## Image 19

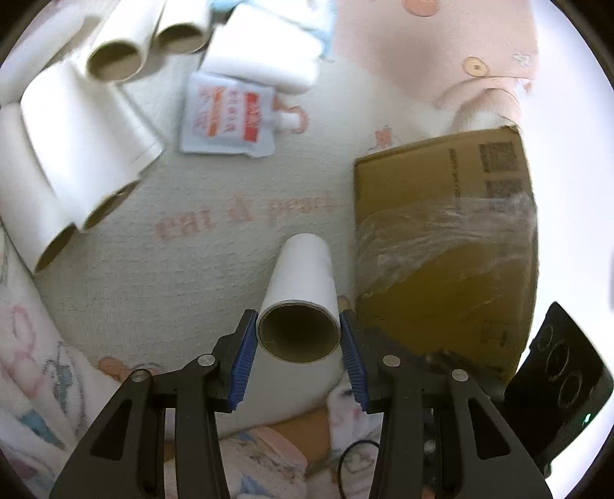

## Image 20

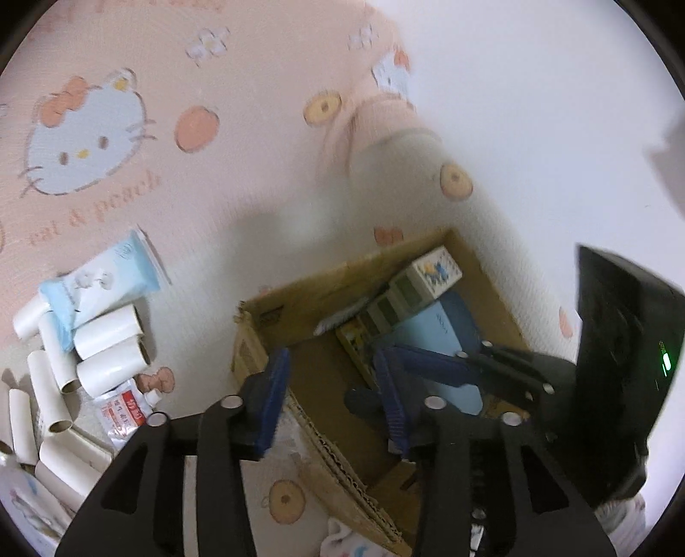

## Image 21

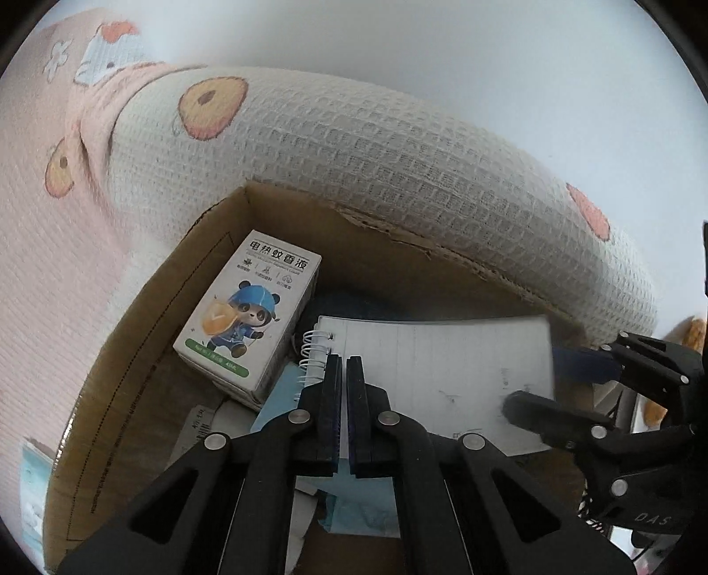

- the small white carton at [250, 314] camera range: 0.15 m
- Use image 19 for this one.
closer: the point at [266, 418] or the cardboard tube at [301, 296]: the cardboard tube at [301, 296]
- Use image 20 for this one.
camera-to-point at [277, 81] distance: 0.29 m
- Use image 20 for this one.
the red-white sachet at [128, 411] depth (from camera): 0.21 m
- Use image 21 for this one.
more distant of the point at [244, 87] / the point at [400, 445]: the point at [244, 87]
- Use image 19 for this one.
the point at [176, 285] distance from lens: 0.15 m
